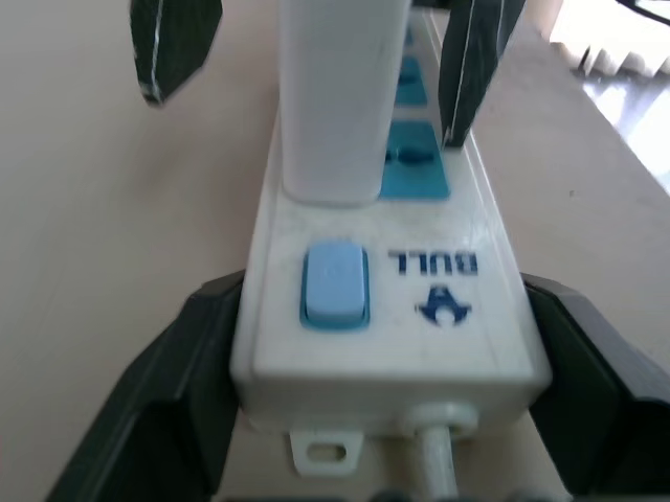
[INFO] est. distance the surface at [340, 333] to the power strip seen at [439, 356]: 18 millimetres
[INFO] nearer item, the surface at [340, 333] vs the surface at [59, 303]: the surface at [340, 333]
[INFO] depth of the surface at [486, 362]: 74 millimetres
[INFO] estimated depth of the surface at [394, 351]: 75 millimetres
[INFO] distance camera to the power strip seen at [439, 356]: 75 millimetres
